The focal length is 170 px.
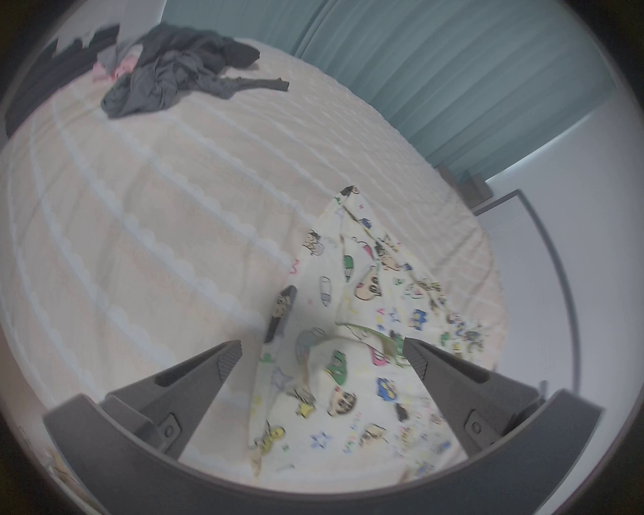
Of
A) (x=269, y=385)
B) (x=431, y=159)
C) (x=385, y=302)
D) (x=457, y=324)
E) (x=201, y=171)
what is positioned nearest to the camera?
(x=269, y=385)

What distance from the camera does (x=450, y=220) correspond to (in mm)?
620

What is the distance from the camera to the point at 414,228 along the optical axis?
41.3 centimetres

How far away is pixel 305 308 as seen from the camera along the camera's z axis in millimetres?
192

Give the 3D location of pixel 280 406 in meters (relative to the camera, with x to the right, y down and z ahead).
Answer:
(-0.041, 0.150, 0.138)

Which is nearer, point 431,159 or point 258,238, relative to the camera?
point 258,238

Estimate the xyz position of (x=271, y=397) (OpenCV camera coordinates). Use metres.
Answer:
(-0.050, 0.139, 0.140)

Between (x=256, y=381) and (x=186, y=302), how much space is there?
0.331 feet

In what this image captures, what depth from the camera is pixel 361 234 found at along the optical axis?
277mm

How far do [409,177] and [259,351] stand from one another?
67.4 cm

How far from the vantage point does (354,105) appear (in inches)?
23.62

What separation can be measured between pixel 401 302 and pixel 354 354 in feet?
0.43

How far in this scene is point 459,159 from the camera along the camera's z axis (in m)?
1.07

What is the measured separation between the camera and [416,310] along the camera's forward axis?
0.949 feet

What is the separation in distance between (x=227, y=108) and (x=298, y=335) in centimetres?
40.6

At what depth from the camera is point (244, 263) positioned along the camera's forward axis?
176 mm

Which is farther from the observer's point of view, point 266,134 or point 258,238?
point 266,134

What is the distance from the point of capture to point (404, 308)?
27.4cm

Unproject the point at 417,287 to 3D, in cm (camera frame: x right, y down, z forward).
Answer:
(18.3, 5.8, 30.5)

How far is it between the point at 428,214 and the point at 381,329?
45.9 centimetres

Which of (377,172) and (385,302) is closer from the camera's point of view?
(385,302)

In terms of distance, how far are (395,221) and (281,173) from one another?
0.27m

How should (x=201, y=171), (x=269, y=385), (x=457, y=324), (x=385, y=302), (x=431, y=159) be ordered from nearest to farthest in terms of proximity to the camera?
(x=269, y=385) → (x=201, y=171) → (x=385, y=302) → (x=457, y=324) → (x=431, y=159)
